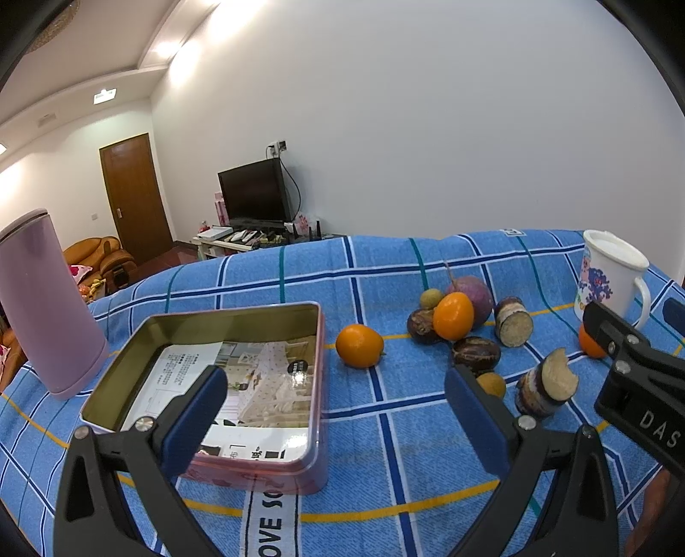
How far apart, point to point, are the surface at 426,473 and the surface at 265,99? Roughly is fine. Tell me briefly. roughly 206 cm
how far is the surface at 202,251 from the surface at 156,302 in real life
Roughly is fine. Tell me briefly. Roughly 225 cm.
i need the depth for the surface at 200,235
Roughly is fine. Answer in a sentence. The depth is 207 cm.
